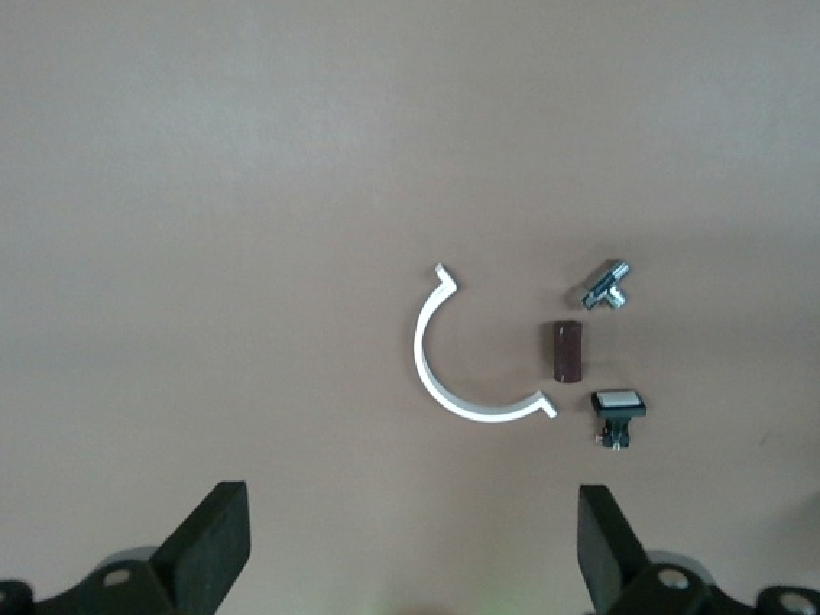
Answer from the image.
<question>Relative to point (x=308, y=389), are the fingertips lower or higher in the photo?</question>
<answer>The fingertips are lower in the photo.</answer>
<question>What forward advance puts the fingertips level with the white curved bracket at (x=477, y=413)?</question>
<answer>Looks like 0.42 m.</answer>
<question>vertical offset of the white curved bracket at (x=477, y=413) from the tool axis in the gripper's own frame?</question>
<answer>It's 0.09 m down in the gripper's frame.</answer>
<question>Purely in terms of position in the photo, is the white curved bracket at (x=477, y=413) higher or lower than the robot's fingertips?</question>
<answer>In the photo, the white curved bracket at (x=477, y=413) appears higher than the robot's fingertips.</answer>
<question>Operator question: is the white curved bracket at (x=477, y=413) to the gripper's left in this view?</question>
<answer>no</answer>
